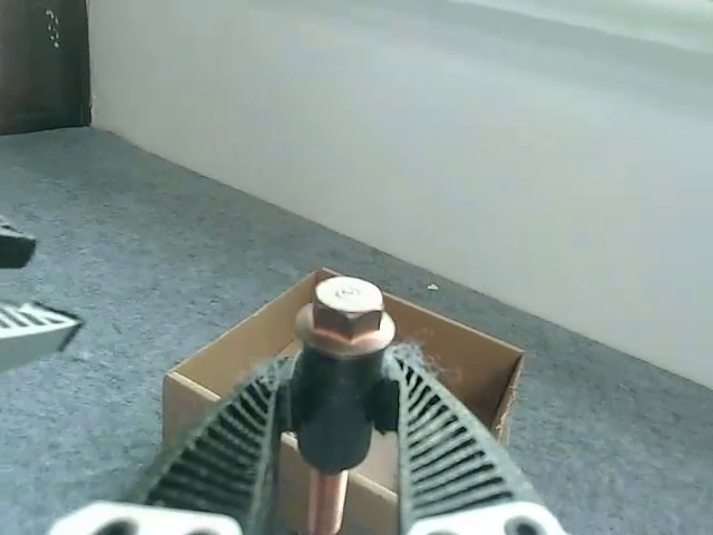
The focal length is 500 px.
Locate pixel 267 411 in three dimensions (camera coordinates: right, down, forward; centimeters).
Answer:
(-2.0, 2.9, 10.1)

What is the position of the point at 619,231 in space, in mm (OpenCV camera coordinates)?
(205, -30, 412)

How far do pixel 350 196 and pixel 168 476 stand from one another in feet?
1.514

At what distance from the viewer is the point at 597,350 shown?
1.434 ft

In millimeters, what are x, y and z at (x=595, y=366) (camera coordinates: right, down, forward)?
(186, 81, 414)

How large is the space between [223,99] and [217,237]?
0.183 metres

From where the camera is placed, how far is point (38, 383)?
28.6cm

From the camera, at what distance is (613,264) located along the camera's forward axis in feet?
1.389

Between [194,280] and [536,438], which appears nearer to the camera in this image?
[536,438]

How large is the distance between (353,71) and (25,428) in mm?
386

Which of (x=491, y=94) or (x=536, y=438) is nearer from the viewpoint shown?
(x=536, y=438)

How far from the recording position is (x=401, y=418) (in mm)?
98

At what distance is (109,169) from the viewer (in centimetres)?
58.6

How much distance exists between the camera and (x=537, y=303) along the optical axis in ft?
1.533

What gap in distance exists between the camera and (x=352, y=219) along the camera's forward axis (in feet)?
1.763

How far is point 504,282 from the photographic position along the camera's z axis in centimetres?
47.7

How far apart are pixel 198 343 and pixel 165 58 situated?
40.8 cm

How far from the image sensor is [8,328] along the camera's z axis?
0.122 m

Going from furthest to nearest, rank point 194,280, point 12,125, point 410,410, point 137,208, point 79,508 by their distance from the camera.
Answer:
point 12,125 > point 137,208 > point 194,280 > point 79,508 > point 410,410

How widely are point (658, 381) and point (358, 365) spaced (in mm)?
396

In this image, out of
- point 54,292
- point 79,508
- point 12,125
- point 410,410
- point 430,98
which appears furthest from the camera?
point 12,125

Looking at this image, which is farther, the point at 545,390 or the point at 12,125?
the point at 12,125

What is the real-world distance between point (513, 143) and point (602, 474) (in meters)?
0.264
